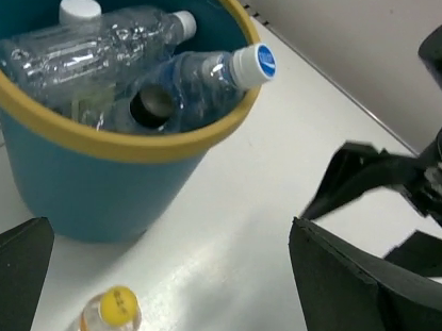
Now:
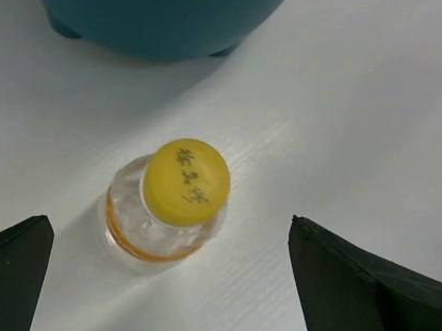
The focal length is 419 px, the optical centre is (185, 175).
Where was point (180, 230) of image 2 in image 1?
[119, 329]
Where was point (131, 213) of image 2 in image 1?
[94, 325]
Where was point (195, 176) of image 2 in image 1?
[122, 302]
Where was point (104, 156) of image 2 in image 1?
[76, 295]
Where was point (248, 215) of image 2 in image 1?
[164, 323]
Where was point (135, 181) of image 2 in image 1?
[96, 307]
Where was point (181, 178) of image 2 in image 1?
[116, 303]
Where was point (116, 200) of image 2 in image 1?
[86, 318]
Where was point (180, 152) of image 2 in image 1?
[115, 292]
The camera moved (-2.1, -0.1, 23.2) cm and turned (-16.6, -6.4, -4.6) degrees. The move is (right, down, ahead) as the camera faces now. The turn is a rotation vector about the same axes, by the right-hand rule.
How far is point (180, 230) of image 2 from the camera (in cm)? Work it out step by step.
Match in image 1: (119, 329)
Lens distortion: small
Without the rotation = (119, 329) rotated by (16.6, 6.4, 4.6) degrees = (162, 197)
Shift in y = 197 - 230 = -33 px
Pixels from centre = 197 - 175 = 22 px
Depth = (focal length * move down - pixels from centre * move ahead) / shift = (419 * (-0.1) - 22 * 23.2) / (-33) = (-41.9 - 510.4) / (-33) = -552.3 / (-33) = 16.7 cm
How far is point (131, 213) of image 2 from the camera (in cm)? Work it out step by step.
Match in image 1: (94, 325)
Lens distortion: small
Without the rotation = (94, 325) rotated by (16.6, 6.4, 4.6) degrees = (140, 191)
Shift in y = 191 - 213 = -22 px
Pixels from centre = 191 - 175 = 16 px
Depth = (focal length * move down - pixels from centre * move ahead) / shift = (419 * (-0.1) - 16 * 23.2) / (-22) = (-41.9 - 371.2) / (-22) = -413.1 / (-22) = 18.8 cm
